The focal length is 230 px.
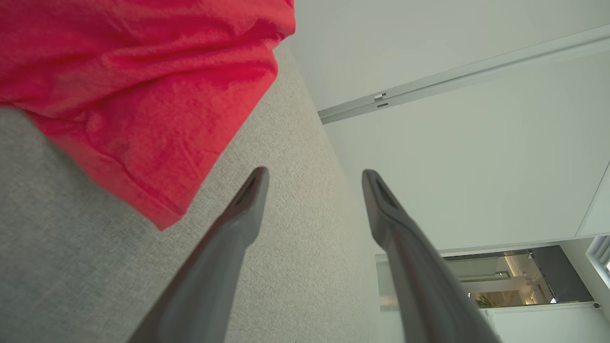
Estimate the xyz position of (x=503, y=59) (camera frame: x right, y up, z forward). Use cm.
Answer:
(54.4, 28.7, 60.7)

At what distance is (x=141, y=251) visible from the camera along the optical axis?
4.67 inches

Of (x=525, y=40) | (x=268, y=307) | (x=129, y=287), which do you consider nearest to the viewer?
(x=129, y=287)

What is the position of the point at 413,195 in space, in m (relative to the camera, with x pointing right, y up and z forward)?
(0.469, -0.133, 0.991)

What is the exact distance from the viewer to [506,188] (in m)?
0.879

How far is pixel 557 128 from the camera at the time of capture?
699 millimetres

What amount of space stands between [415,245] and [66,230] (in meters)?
0.138

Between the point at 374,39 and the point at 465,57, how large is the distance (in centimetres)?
25.8

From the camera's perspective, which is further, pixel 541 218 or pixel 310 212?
pixel 541 218

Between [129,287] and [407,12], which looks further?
[407,12]

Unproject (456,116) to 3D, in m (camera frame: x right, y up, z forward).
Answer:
(0.495, 0.155, 0.741)

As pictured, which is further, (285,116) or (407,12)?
(407,12)

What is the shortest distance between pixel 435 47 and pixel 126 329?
31.10 inches

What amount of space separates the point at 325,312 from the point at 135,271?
0.801 feet

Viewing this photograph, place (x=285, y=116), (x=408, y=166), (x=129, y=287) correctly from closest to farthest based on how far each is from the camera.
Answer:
1. (x=129, y=287)
2. (x=285, y=116)
3. (x=408, y=166)

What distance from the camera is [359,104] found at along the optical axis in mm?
767

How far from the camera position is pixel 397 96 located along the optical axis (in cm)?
73.2

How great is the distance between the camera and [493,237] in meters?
1.055

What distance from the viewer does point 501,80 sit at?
0.649 metres

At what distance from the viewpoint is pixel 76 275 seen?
3.78 inches

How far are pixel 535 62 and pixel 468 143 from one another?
291mm

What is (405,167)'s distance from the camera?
0.907m

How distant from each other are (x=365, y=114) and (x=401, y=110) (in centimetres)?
11.5
